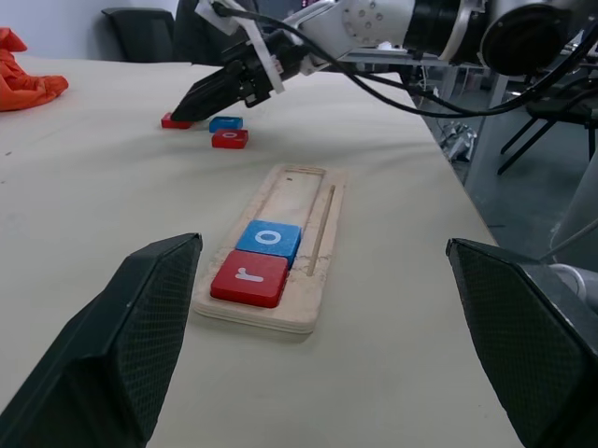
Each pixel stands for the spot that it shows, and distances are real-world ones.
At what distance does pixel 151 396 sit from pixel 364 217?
18.4cm

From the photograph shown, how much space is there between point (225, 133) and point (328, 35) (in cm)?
12.4

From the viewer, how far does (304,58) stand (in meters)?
0.33

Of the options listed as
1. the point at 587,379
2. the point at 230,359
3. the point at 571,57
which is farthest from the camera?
the point at 571,57

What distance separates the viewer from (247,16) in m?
0.30

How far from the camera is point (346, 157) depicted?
0.32m

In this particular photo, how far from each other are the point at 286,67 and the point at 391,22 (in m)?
0.10

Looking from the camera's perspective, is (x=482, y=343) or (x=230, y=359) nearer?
(x=482, y=343)

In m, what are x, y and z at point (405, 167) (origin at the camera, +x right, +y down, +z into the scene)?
(0.089, -0.050, 0.306)

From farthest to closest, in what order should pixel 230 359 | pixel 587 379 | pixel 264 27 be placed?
pixel 264 27, pixel 230 359, pixel 587 379

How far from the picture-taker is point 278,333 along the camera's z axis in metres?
0.15

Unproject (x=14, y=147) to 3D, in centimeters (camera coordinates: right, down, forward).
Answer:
(-24.9, -7.0, 31.6)

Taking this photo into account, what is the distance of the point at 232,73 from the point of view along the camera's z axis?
0.33 metres

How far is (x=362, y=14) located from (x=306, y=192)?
0.17 m

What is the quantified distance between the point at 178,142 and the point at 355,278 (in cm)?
22.9

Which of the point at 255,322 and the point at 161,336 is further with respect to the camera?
the point at 255,322

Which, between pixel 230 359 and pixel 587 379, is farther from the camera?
pixel 230 359

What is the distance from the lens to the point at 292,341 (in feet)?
0.49

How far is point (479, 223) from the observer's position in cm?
23.6

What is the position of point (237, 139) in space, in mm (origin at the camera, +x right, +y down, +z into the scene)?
(-53, -76, 318)

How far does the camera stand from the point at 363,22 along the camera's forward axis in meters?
0.31

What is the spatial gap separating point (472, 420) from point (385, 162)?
23.0cm

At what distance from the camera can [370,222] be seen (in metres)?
0.23
